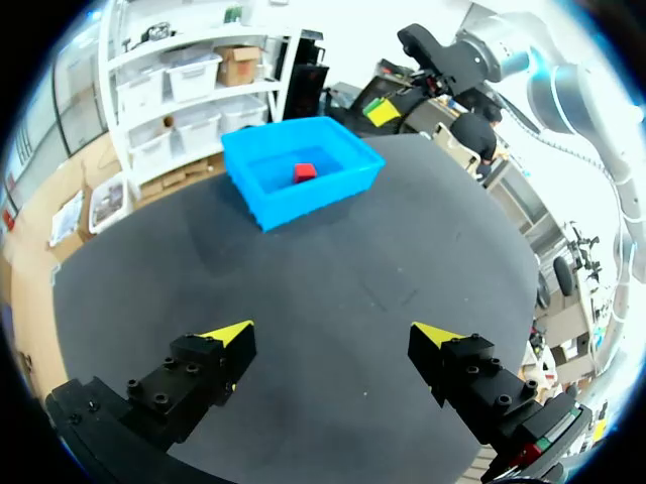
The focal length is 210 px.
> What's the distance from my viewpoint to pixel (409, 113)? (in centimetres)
115.9 cm
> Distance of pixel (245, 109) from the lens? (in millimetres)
1161 mm
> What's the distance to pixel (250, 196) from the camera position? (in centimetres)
26.2 cm
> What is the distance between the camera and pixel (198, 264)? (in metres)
0.231 m
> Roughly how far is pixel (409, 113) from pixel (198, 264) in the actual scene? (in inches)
58.1 in
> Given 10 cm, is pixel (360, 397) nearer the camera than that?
Nope
